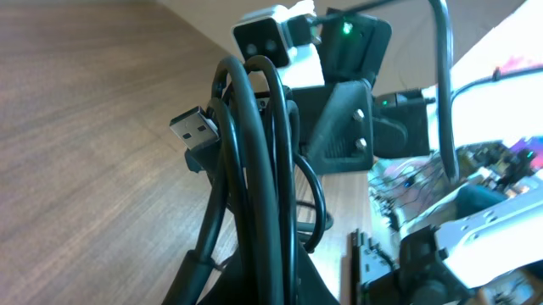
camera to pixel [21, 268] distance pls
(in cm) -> That's 24.2 centimetres.
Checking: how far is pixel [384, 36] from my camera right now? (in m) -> The camera is 0.257 metres from pixel [384, 36].
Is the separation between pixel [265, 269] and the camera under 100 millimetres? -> yes
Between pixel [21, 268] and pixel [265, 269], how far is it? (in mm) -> I get 295 millimetres.
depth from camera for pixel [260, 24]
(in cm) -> About 19.9 centimetres from the camera.
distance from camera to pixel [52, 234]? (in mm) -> Around 272 millimetres.
